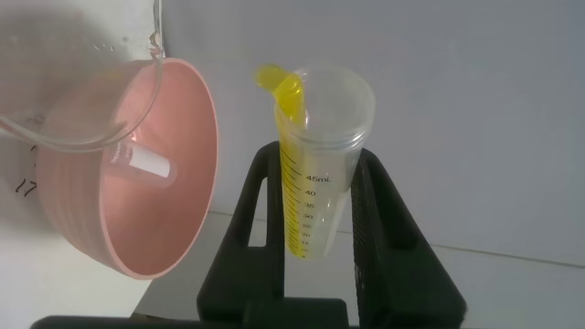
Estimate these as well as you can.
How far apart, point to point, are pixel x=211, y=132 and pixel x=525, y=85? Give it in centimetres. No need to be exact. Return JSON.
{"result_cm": 30}
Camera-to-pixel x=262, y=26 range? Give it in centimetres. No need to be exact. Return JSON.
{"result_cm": 27}
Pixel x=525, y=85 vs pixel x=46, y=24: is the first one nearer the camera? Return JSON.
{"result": false}
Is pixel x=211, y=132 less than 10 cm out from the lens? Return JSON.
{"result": false}
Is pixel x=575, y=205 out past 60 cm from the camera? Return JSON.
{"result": false}
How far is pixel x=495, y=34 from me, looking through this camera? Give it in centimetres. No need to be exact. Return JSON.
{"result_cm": 25}
